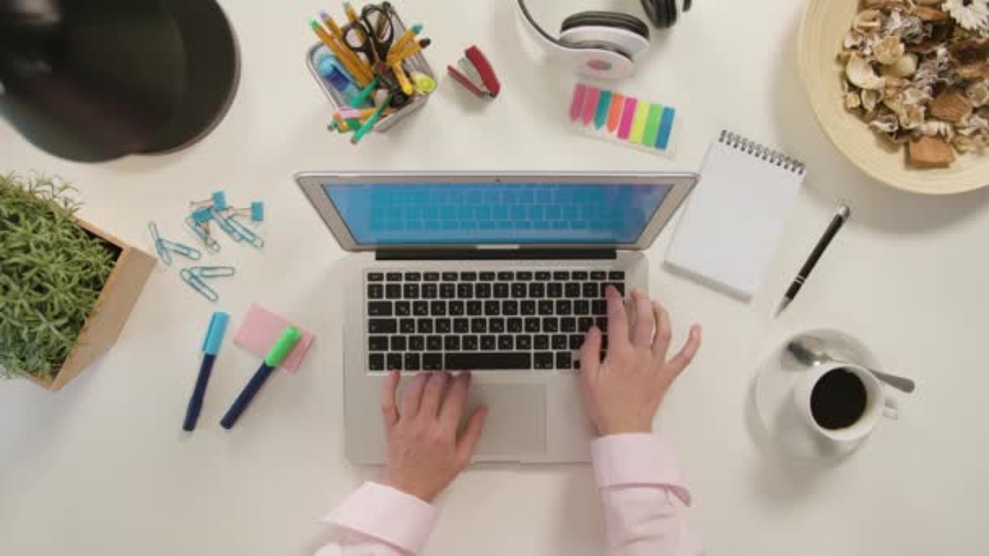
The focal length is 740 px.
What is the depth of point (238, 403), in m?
0.751
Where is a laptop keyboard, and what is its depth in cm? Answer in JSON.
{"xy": [485, 319], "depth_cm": 74.8}
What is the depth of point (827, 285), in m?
0.777
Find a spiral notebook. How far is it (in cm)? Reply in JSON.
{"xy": [736, 215], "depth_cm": 76.9}
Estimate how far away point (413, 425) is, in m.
0.723
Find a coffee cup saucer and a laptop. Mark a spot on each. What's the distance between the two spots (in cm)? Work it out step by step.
Coffee cup saucer: pixel (786, 405), depth ~ 75.3 cm
Laptop: pixel (485, 290), depth ~ 74.8 cm
Offset across the image ~ 32.6 cm
Depth offset = 75.3 - 74.8 = 0.5 cm
Distance = sqrt(offset across the image**2 + depth offset**2) = sqrt(32.6**2 + 0.5**2) = 32.6 cm
